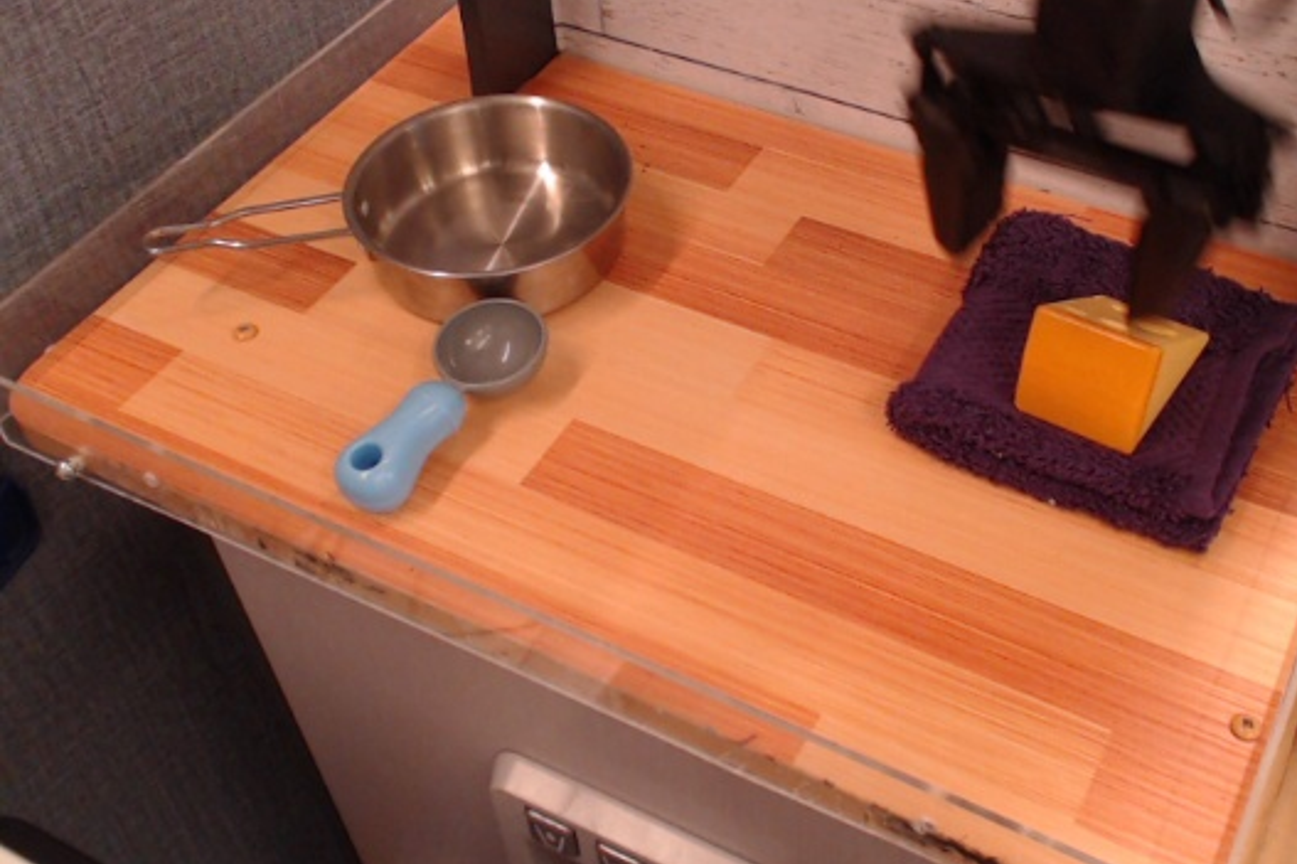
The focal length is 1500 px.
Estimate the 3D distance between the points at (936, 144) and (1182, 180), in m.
0.07
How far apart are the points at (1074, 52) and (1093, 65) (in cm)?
0.6
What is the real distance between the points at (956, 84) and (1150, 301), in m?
0.08
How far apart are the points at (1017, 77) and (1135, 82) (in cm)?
3.1
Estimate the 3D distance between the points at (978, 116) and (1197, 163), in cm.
6.1
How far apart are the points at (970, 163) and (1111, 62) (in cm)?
5.8
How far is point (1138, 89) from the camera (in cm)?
37.7
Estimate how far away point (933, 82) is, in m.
0.41
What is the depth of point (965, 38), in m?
0.40
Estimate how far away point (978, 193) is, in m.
0.43
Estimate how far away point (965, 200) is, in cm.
42.2
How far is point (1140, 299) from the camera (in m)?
0.41
